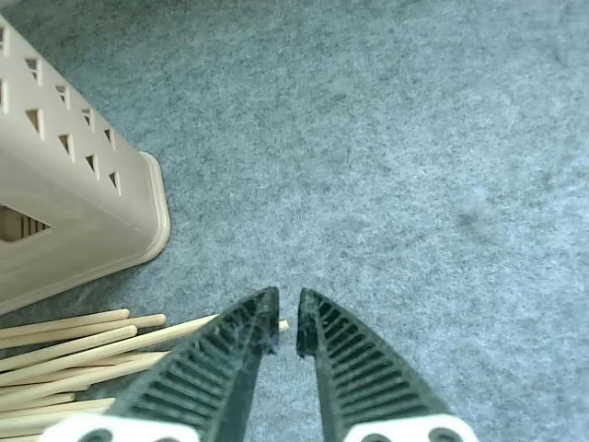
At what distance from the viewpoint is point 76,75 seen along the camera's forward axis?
0.978 feet

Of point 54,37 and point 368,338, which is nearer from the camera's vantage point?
point 368,338

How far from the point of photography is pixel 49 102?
0.166 metres

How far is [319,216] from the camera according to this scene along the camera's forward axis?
0.219 m

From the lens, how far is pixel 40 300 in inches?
9.24

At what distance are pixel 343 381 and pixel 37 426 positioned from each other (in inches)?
7.53

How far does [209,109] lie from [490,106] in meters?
0.166

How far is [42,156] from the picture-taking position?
15.2 centimetres

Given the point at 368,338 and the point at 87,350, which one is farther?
the point at 87,350

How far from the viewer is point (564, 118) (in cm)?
21.4

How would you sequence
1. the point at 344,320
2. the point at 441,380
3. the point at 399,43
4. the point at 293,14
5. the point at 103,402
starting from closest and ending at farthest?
the point at 344,320 < the point at 441,380 < the point at 103,402 < the point at 399,43 < the point at 293,14

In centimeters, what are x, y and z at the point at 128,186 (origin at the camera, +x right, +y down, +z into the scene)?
(-8.9, -1.8, 20.9)

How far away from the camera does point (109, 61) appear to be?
0.976 feet

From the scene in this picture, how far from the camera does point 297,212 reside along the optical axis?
8.78 inches

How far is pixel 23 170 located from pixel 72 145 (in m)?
0.028

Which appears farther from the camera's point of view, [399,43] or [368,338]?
[399,43]

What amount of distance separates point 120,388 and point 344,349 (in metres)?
0.158

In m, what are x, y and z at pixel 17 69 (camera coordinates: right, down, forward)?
(-0.105, -0.056, 0.152)

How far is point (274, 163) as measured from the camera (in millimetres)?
238

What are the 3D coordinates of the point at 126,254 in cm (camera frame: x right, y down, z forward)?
(-9.5, 1.8, 22.1)

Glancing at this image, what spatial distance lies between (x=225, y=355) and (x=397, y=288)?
118mm

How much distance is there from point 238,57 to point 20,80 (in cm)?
14.8

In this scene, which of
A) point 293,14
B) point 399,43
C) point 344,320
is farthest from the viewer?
point 293,14
